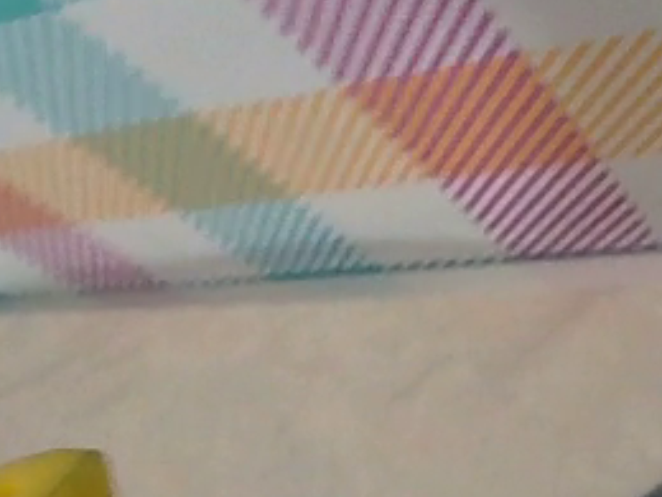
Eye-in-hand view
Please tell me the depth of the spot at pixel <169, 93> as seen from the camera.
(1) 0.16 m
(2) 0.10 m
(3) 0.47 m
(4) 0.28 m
(3) 0.47 m
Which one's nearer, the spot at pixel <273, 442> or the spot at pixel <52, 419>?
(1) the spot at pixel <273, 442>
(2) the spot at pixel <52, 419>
(1) the spot at pixel <273, 442>
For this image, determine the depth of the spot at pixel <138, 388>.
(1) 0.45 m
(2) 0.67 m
(2) 0.67 m
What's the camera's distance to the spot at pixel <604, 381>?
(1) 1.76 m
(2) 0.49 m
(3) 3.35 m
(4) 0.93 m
(2) 0.49 m
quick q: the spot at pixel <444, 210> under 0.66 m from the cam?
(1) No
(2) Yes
(2) Yes
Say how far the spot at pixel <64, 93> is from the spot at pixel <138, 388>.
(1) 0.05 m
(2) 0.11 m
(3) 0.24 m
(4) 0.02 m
(3) 0.24 m
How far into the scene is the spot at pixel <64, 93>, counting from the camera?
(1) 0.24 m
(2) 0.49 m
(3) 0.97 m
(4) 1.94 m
(2) 0.49 m
